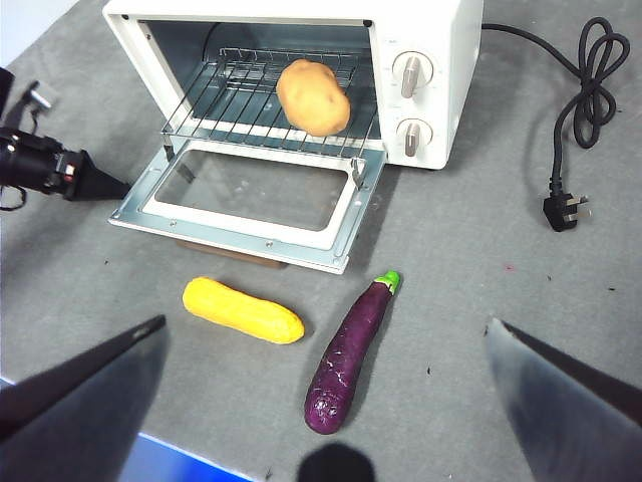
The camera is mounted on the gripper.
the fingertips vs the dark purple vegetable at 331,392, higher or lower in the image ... higher
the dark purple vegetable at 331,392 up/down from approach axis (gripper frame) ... down by 18 centimeters
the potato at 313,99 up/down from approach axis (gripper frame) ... up by 4 centimeters
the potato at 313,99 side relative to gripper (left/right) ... left
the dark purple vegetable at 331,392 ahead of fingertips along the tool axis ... 18 centimeters
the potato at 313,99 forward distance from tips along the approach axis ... 35 centimeters
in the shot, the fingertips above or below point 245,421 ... above
